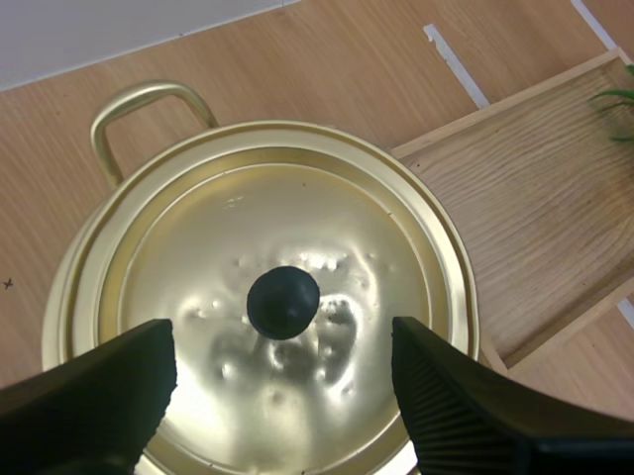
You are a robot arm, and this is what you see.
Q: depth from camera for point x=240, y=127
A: 17.6 cm.
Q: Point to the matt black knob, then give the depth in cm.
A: x=283, y=301, 13.5 cm
